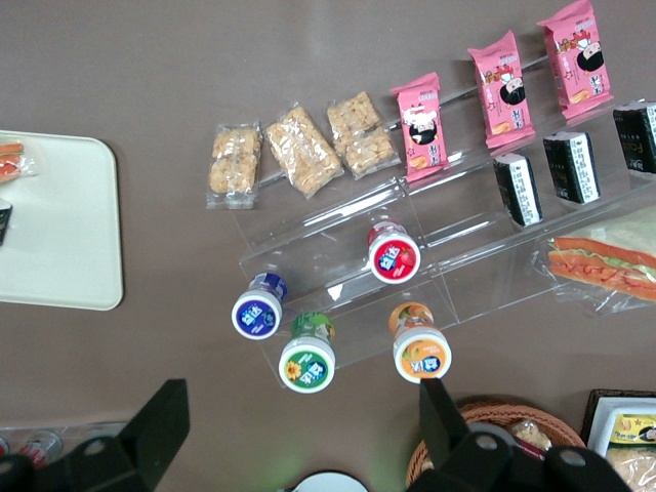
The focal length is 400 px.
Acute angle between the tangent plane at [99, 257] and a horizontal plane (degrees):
2
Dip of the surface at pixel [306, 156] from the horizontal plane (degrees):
21
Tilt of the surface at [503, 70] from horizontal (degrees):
5
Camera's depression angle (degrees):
75
